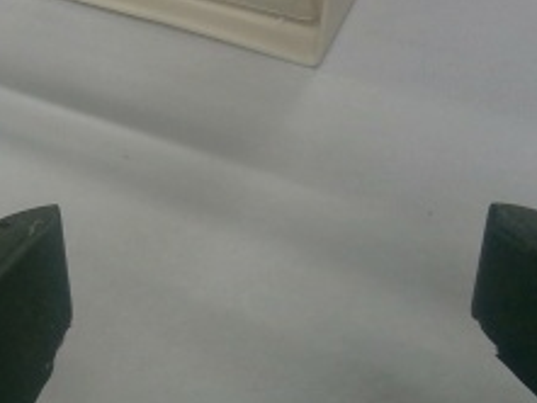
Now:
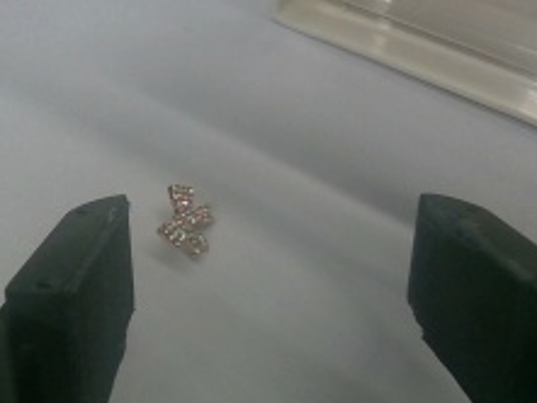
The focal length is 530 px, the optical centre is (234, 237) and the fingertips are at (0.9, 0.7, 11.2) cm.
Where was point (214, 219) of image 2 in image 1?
out of view
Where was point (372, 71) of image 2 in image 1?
[72, 8]
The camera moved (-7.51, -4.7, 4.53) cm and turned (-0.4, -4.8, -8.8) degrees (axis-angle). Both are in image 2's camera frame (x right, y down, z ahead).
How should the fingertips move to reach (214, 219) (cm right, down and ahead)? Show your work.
In image 1: out of view, so can't triangulate
Depth by eye ≈ 13.3 cm
Right of the camera = (x - centre x) · depth / focal length = (214 - 234) · 13.3 / 530 = -0.5 cm
Down from the camera = (y - centre y) · depth / focal length = (219 - 237) · 13.3 / 530 = -0.5 cm
Offset = (right, down, depth) - fingertips = (-0.5, -0.5, 13.3) - (0.9, 0.7, 11.2) = (-1.4, -1.2, 2.1) cm
Would closing now pinch that exact spot? no
